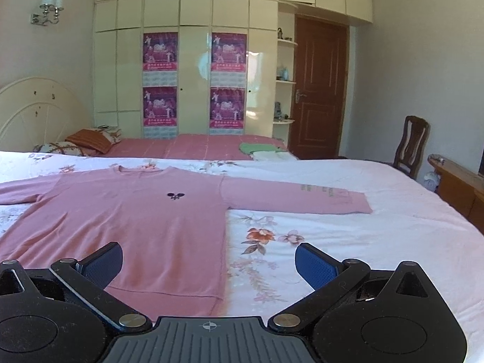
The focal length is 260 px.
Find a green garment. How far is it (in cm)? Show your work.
Position in the image: (259, 148)
Endpoints: (239, 148), (283, 151)
Apparent size = sqrt((283 - 239)^2 + (151 - 148)^2) = 44 px
Physical size ≈ 33.7 cm
Depth = focal length * physical size / apparent size = 260 * 33.7 / 44 = 199.1 cm
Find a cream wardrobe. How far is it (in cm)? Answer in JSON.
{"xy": [196, 54], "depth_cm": 243.9}
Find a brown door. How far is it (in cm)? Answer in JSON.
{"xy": [319, 92], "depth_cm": 297.8}
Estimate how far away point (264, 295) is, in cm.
32.1
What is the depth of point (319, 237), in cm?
44.5
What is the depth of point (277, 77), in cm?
266.1
